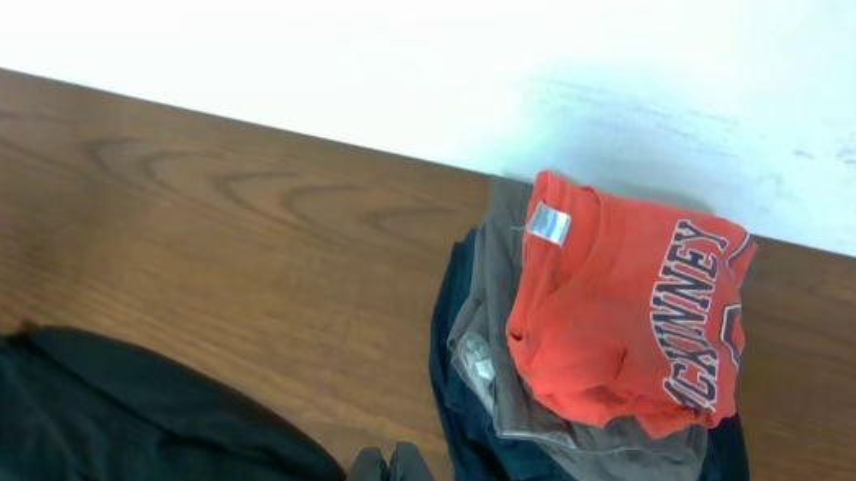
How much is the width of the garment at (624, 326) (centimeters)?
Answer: 18.3 centimetres
